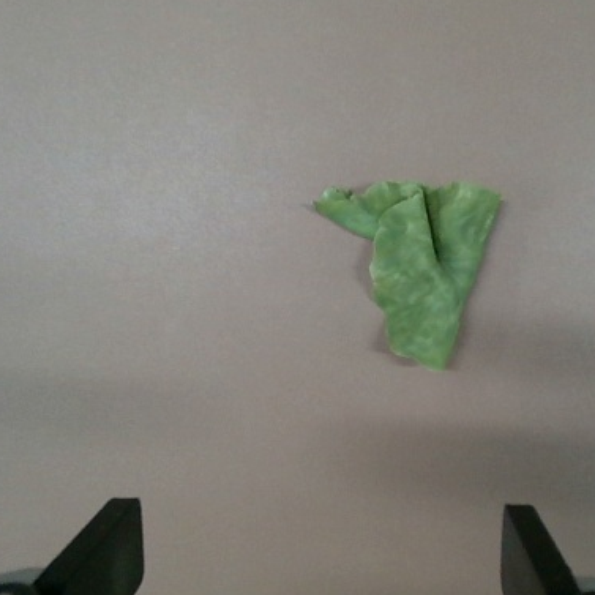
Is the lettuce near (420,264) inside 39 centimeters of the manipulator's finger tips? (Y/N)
Y

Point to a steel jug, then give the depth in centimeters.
Not in frame

